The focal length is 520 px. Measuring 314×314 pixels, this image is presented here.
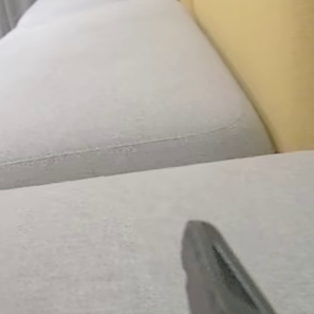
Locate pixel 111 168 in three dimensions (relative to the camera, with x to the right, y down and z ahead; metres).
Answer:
(-0.058, 0.015, 0.653)

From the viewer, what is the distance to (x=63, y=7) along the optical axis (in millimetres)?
1774

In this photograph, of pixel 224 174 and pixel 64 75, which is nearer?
pixel 224 174

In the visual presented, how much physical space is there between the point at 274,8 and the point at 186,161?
0.20 meters

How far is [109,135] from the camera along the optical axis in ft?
2.18

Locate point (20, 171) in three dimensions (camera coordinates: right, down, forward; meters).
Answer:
(-0.175, 0.018, 0.651)

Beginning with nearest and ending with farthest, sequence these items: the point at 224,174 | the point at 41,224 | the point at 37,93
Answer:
the point at 41,224 → the point at 224,174 → the point at 37,93

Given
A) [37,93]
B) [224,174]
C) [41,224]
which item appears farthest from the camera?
[37,93]

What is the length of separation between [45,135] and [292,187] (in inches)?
14.54

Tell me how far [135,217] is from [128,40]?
701 mm

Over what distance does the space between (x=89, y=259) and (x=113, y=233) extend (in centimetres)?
3.4

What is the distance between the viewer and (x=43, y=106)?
2.438ft

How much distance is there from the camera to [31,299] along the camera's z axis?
306 mm

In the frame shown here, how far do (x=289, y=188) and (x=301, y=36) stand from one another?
0.826ft

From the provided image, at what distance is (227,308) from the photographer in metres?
0.09

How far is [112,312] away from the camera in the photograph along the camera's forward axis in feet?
0.94

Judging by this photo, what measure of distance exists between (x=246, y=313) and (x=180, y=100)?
2.102 feet

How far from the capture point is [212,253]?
0.10 metres

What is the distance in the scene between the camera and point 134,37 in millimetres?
1065

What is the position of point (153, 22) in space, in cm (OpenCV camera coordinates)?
(-1.1, -30.2, 121.7)

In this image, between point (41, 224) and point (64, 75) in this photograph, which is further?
point (64, 75)

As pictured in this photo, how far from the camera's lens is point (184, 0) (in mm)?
1731
